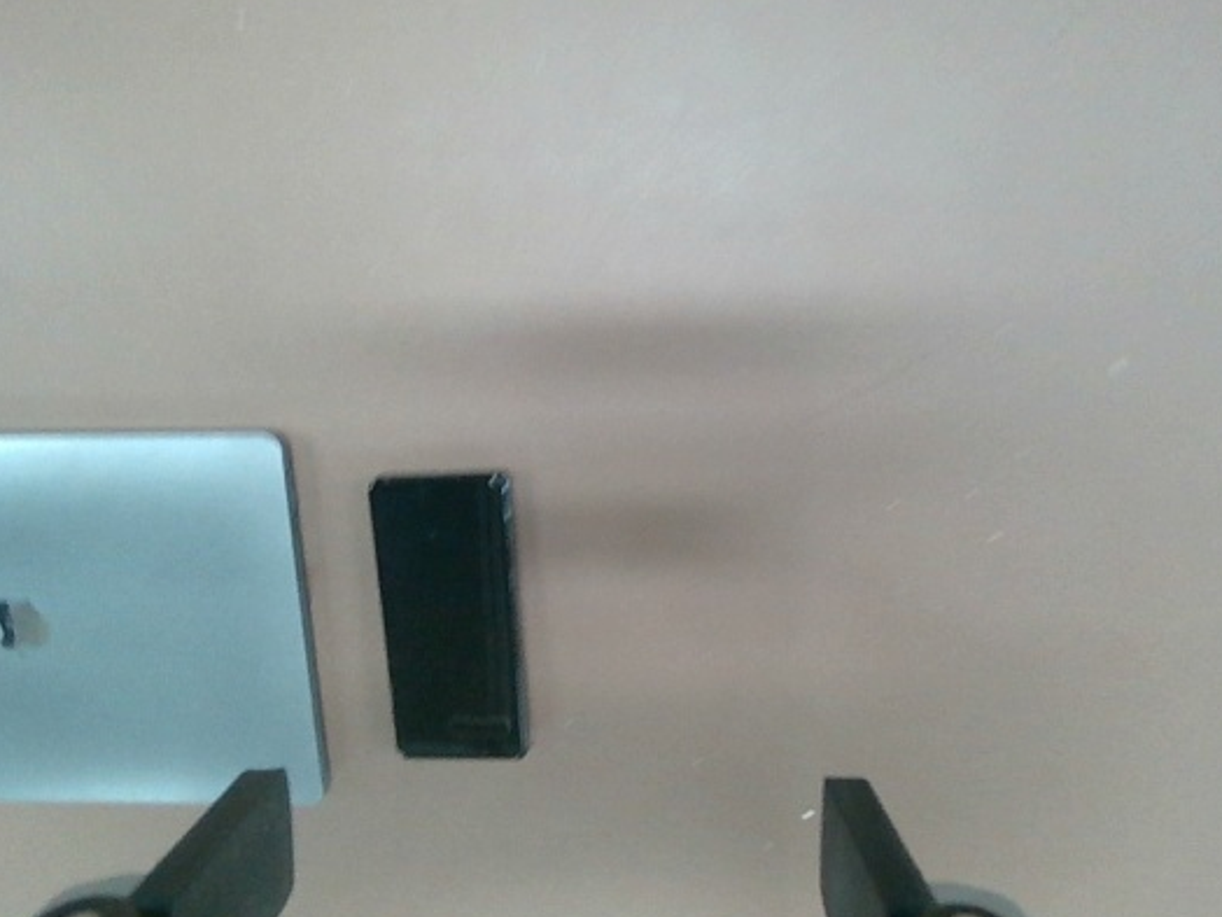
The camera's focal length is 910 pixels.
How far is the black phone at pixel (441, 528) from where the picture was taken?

18.0 inches

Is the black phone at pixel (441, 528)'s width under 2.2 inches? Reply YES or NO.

NO

